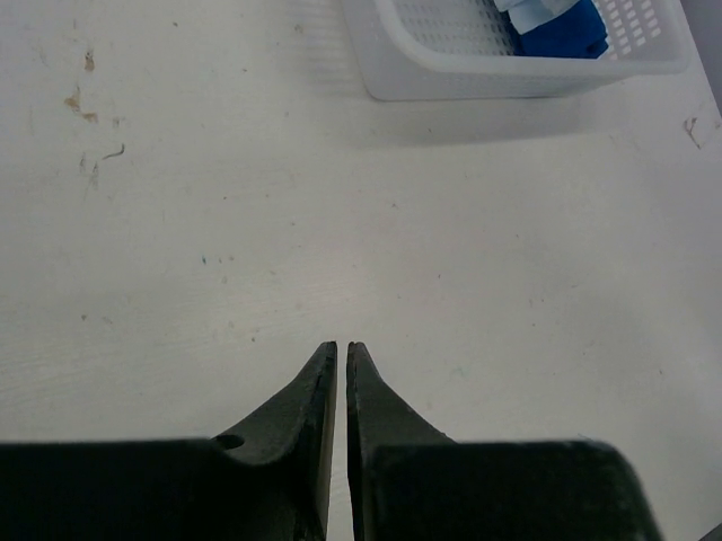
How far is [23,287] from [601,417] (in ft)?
1.542

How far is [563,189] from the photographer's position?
18.07 inches

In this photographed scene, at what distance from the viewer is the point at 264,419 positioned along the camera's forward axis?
83 mm

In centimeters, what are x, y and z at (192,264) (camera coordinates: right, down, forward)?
(-11.8, -0.7, 29.3)

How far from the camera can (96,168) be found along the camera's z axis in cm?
28.1

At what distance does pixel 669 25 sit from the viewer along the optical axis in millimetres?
430

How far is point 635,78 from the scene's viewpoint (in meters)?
0.565

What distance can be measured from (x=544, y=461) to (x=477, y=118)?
44.1cm

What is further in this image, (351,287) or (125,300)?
(351,287)

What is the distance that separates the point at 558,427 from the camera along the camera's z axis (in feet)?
1.281

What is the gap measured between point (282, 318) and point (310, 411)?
229 mm

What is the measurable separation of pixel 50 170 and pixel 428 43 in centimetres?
33.5

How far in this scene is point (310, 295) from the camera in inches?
12.68

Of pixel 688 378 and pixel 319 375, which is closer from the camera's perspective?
pixel 319 375

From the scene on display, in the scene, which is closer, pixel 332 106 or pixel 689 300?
pixel 332 106

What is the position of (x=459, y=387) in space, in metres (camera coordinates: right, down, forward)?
(0.074, 0.092, 0.357)

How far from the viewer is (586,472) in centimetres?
3.2

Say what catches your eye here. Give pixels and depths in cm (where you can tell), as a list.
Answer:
- table (340, 225): 34.4 cm
- basket (508, 82)
